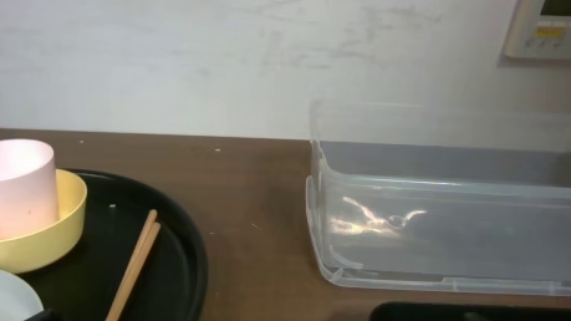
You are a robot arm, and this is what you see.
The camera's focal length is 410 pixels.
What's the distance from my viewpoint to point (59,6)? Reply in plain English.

Somewhere near 531 millimetres.

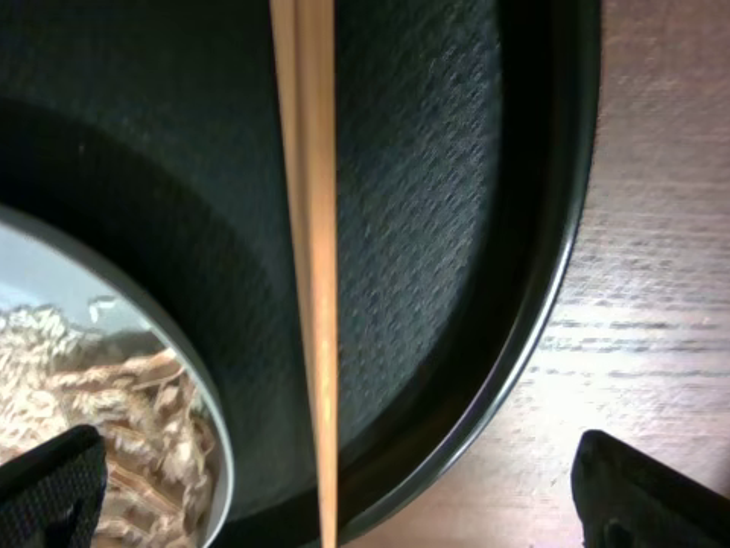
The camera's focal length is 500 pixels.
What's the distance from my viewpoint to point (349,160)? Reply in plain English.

Somewhere near 134 millimetres.

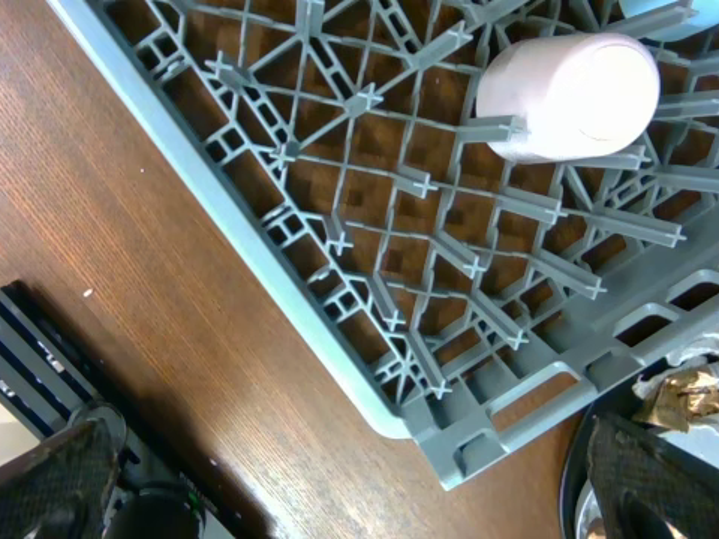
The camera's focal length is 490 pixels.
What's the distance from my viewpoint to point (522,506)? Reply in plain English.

Somewhere near 426 millimetres.

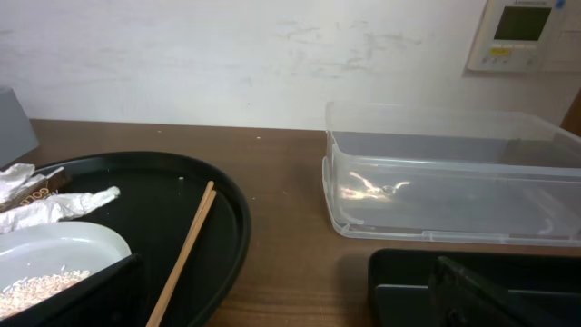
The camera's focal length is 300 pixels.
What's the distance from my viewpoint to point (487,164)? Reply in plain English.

Somewhere near 293 millimetres.

